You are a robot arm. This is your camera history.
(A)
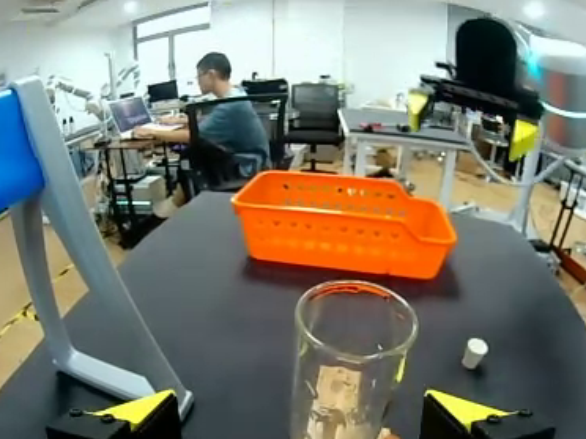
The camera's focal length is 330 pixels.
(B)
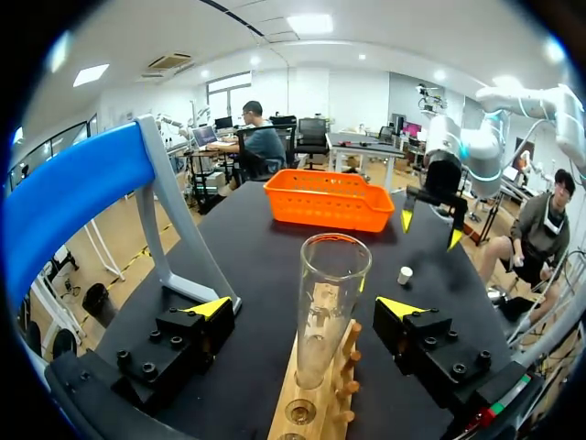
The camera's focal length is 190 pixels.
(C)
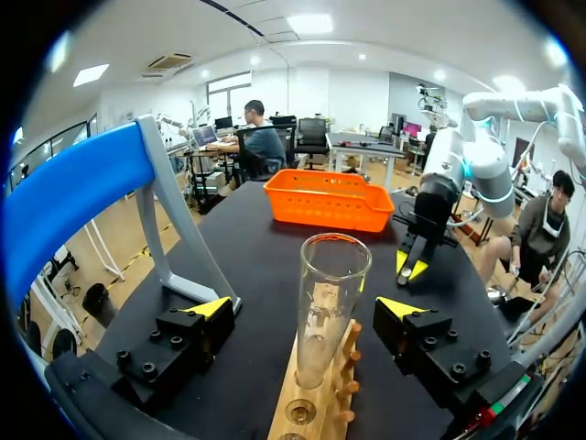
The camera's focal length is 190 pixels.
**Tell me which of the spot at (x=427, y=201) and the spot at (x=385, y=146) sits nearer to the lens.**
The spot at (x=427, y=201).

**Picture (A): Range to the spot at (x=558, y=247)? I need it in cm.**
193 centimeters.

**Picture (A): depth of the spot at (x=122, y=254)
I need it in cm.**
203 centimeters.

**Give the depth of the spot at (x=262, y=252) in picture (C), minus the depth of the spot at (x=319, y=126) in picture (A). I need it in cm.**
-288 centimeters.

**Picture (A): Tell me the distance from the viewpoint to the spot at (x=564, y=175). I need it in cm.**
360 centimeters.

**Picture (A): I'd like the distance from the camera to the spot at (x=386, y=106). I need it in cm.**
344 centimeters.

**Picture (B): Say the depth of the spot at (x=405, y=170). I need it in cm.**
393 centimeters.

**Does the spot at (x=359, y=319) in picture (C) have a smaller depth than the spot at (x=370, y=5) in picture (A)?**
Yes.

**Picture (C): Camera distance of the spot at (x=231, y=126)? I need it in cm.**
485 centimeters.

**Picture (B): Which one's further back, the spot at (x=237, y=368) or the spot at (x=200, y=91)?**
The spot at (x=200, y=91).

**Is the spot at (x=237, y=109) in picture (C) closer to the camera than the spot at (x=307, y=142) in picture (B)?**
No.

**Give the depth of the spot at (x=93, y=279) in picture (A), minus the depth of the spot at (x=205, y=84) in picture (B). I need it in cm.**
-423 centimeters.

